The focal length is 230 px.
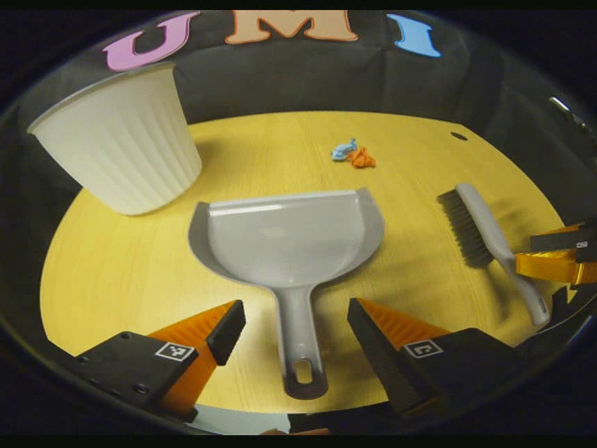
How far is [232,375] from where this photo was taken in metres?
0.13

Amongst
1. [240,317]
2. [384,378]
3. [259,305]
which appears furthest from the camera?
[259,305]

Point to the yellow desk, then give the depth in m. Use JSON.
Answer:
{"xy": [128, 278], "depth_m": 0.190}

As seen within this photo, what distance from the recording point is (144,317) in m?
0.16

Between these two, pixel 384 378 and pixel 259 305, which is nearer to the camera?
pixel 384 378

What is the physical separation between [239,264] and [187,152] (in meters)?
0.18

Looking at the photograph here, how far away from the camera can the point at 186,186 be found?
0.28 meters

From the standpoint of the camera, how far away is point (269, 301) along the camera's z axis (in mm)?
180

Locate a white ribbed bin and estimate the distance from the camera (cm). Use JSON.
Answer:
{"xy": [117, 143], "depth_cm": 15.1}

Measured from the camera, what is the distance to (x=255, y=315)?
6.77 inches

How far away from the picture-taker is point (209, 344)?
0.08 m

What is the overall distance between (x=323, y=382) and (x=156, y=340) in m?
0.10

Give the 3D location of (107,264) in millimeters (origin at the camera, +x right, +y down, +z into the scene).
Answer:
(-248, 60, 201)

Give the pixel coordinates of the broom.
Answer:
(482,226)

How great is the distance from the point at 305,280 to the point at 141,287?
0.580ft

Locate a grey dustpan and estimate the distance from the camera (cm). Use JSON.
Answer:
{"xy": [289, 238], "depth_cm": 21.8}

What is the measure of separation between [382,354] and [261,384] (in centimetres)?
11.6

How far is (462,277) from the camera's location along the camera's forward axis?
18.3cm

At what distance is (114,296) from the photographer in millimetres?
173

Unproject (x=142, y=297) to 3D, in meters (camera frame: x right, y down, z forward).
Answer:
(-0.164, 0.088, 0.177)
